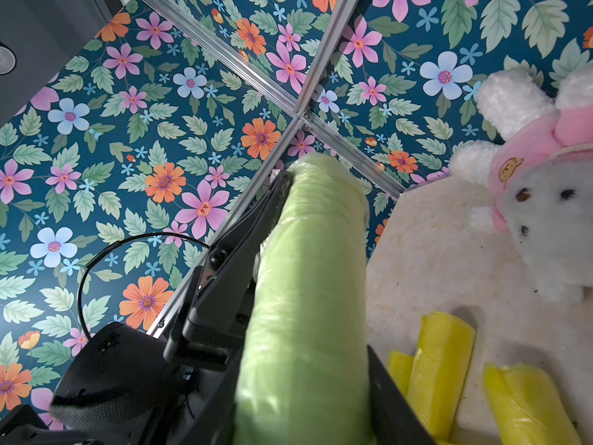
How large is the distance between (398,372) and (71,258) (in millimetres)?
744

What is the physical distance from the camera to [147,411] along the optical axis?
151mm

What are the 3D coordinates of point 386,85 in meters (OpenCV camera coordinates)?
(0.193, -0.273, 0.522)

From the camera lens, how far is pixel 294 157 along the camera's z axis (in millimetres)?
747

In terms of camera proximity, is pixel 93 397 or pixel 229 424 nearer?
pixel 229 424

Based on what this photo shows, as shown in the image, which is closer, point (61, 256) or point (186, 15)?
point (61, 256)

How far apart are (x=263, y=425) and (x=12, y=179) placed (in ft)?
2.84

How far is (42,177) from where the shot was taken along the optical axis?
0.61 meters

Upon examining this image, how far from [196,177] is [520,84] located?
693mm

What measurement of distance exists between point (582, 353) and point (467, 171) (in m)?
0.28

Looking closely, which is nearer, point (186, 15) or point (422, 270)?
point (422, 270)

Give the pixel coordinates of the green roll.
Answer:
[309, 288]

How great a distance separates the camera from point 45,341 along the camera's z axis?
587mm

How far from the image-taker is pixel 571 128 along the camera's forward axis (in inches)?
10.25

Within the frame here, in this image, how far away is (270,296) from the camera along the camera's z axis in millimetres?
84

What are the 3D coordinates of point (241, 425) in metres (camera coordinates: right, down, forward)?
(-0.014, 0.050, 0.067)

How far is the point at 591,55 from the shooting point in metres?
0.32

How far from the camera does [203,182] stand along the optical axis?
2.287 feet
